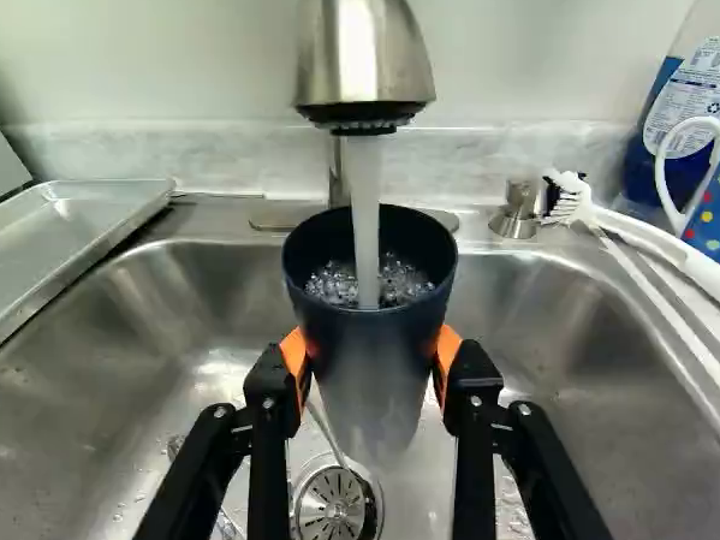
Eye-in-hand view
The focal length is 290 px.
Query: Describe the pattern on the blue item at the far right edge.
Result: It has a pattern of colorful dots on blue.
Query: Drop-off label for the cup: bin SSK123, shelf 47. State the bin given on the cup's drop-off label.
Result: Bin SSK123
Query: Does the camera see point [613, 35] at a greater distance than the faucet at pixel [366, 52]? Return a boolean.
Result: true
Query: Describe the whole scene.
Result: A gripper with black arms and orange tips holds a dark cup under a running faucet in a stainless steel sink. A metal tray rests on the left side, and a white brush and a container of blue liquid are on the right. Behind the sink are a pale marbled backsplash and a plain wall.
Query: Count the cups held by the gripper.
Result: The gripper is holding one cup.
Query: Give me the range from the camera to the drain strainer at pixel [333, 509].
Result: 31.8 centimetres
